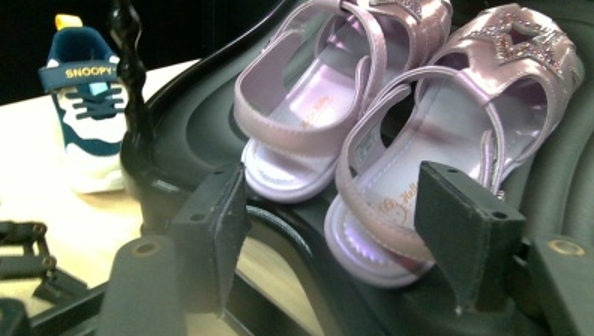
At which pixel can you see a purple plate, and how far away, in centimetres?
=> purple plate not found
Find the table and give the pixel.
=> x=30, y=173
What's the depth to the spot at pixel x=128, y=224?
=> 28.6 centimeters
Find the black shelf and give the pixel.
=> x=584, y=173
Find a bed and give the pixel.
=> no bed in this image
